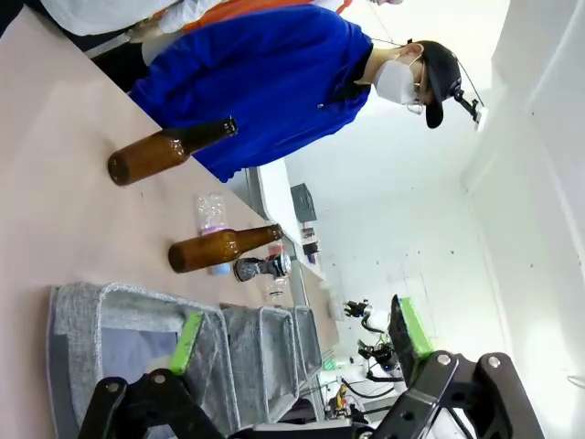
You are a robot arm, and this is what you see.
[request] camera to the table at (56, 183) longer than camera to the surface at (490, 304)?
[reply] no
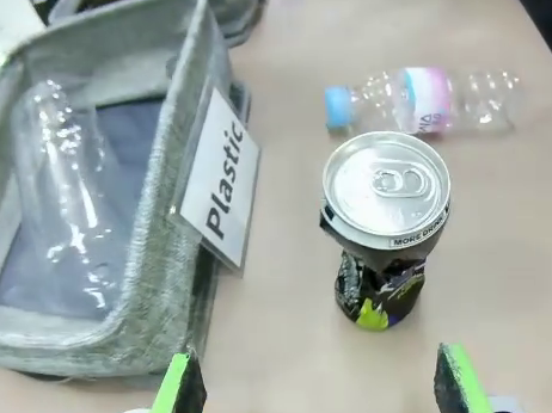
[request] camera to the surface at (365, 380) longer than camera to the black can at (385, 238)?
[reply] yes
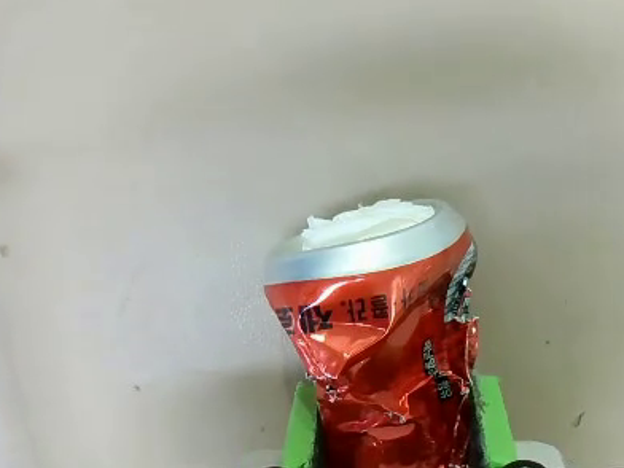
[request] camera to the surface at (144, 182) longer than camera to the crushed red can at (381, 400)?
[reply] yes
